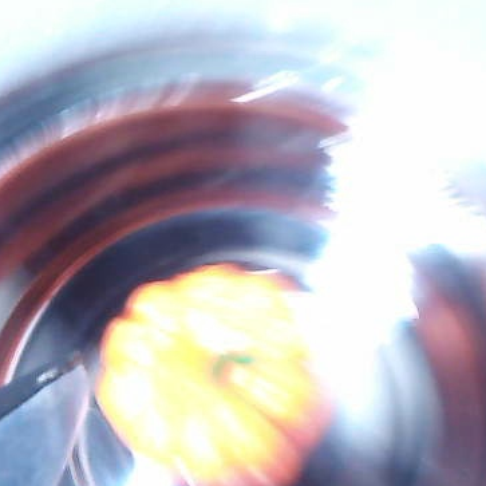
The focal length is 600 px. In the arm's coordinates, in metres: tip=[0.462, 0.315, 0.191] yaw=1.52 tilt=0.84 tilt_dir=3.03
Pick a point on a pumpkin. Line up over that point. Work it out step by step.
Pumpkin: pixel (209, 391)
Where the gripper would land: (277, 437)
Gap right in the picture ≈ -0.025 m
Gap up in the picture ≈ 0.014 m
Picture right, in the arm's axes = (cos(yaw), sin(yaw)) = (cos(1.52), sin(1.52)) = (0.051, 0.999)
Picture up, in the arm's axes = (-sin(yaw), cos(yaw)) = (-0.999, 0.051)
Move = gap right * picture right + gap up * picture up = -0.025 * (0.051, 0.999) + 0.014 * (-0.999, 0.051) = (-0.015, -0.024) m
Goal = tip + move = (0.462, 0.315) + (-0.015, -0.024) = (0.447, 0.291) m
Distance to move = sqrt((-0.015)^2 + (-0.024)^2) = 0.028 m
Lined up already (within 0.02 m)? 0.028 >= 0.02, so no
